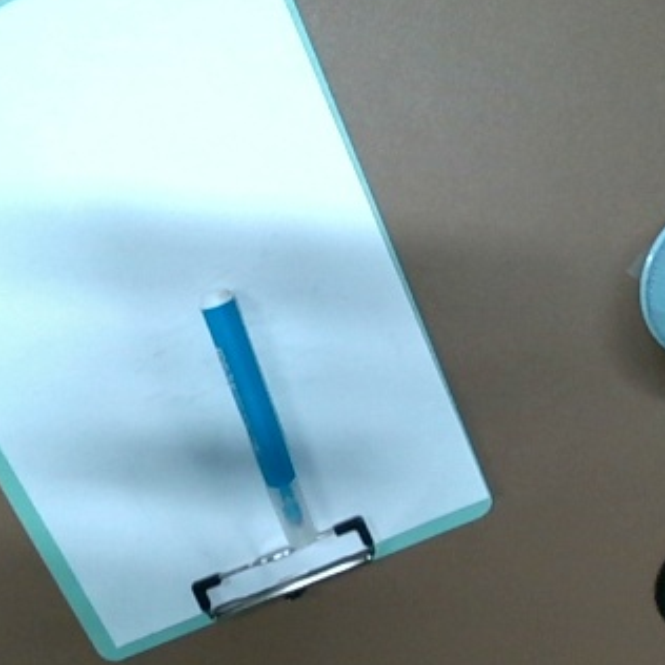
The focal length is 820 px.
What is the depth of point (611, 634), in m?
0.433
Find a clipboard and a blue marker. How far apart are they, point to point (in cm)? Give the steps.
Clipboard: at (116, 146), depth ≈ 36.2 cm
Blue marker: at (224, 320), depth ≈ 37.0 cm
Gap across the image ≈ 9.1 cm
Depth gap = 37.0 - 36.2 = 0.8 cm
Total distance = √(gap across the image² + depth gap²) = √(9.1² + 0.8²) = 9.1 cm
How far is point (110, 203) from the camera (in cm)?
36.9
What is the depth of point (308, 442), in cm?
40.1
